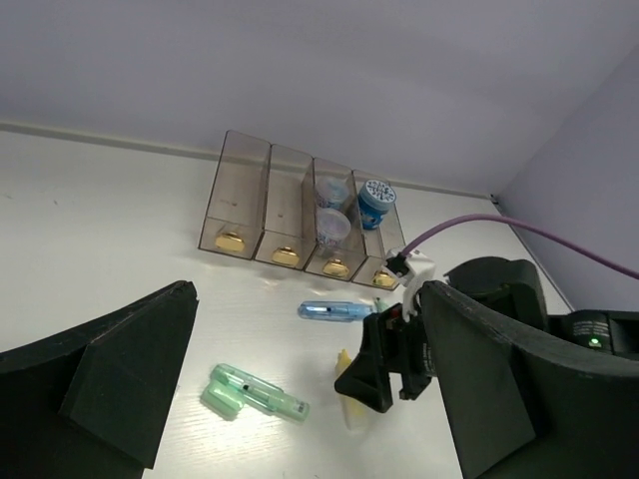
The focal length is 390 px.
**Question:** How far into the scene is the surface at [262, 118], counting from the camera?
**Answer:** Approximately 69.4 centimetres

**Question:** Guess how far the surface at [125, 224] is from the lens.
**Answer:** Approximately 52.6 centimetres

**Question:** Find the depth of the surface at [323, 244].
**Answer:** Approximately 55.3 centimetres

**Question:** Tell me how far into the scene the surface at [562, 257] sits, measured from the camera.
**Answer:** Approximately 87.9 centimetres

